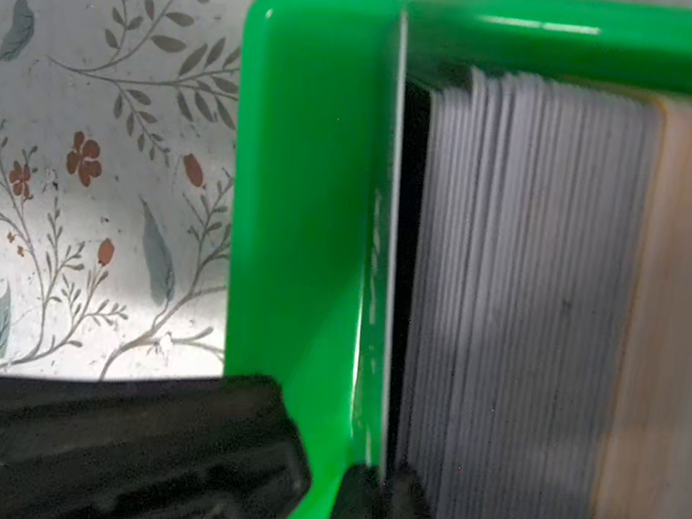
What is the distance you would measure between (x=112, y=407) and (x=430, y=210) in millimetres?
64

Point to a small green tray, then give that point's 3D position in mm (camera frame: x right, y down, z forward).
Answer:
(298, 146), at (-9, -22, 121)

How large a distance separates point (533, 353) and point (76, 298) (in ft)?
0.582

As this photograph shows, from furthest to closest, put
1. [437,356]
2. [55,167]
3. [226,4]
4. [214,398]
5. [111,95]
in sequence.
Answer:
[55,167] → [111,95] → [226,4] → [214,398] → [437,356]

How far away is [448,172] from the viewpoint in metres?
0.088

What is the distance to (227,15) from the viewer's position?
0.159m

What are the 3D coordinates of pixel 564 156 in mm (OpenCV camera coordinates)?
(29, -13, 79)

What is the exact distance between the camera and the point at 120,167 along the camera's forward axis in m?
0.195

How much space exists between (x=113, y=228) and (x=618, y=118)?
16.9 centimetres

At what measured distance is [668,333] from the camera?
3.06 inches

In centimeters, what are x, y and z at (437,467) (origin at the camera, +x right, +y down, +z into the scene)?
(1.5, 2.9, 10.1)

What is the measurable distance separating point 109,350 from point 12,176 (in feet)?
0.227

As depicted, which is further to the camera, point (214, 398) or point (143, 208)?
point (143, 208)

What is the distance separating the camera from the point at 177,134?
179mm

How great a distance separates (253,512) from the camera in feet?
0.374

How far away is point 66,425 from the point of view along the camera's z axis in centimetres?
11.2

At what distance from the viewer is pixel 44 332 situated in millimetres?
236

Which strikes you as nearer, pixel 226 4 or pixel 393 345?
pixel 393 345
